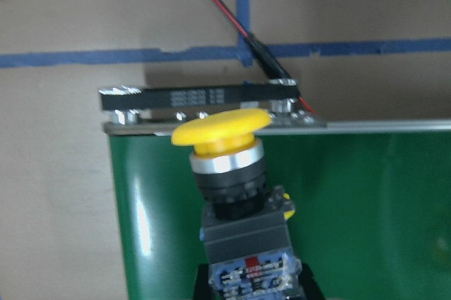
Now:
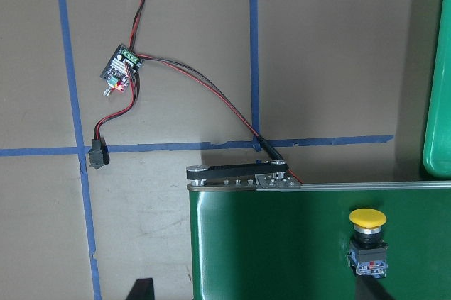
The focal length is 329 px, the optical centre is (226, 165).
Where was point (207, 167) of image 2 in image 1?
[141, 88]
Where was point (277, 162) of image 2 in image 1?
[278, 82]
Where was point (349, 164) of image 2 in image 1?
[405, 93]
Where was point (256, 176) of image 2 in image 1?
[242, 105]
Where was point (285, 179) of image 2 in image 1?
[296, 113]
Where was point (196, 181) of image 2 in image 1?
[119, 115]
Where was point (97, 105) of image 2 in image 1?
out of view
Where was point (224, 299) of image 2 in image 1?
out of view
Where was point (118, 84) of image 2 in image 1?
out of view
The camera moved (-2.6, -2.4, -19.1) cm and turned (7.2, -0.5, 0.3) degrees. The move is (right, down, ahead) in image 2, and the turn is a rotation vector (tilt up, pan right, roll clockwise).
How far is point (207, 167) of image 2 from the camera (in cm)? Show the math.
In image 1: (141, 88)
Lens distortion: small
With the camera's turn undone = (141, 88) rotated by (-7.2, 0.5, -0.3) degrees = (146, 131)
Parallax in x = 146 − 207 = -61 px
Pixels from centre = 146 − 226 = -80 px
Depth = (focal length × move right − pixels from centre × move ahead) ÷ parallax = (329 × (-2.6) − (-80) × (-19.1)) ÷ (-61) = (-855.4 − 1528) ÷ (-61) = -2383.4 ÷ (-61) = 39.1 cm
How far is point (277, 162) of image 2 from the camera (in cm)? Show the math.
In image 1: (278, 82)
Lens distortion: small
With the camera's turn undone = (278, 82) rotated by (-7.2, 0.5, -0.3) degrees = (279, 124)
Parallax in y = 124 − 162 = -38 px
Pixels from centre = 124 − 165 = -41 px
Depth = (focal length × move down − pixels from centre × move ahead) ÷ parallax = (329 × (-2.4) − (-41) × (-19.1)) ÷ (-38) = (-789.6 − 783.1) ÷ (-38) = -1572.7 ÷ (-38) = 41.4 cm
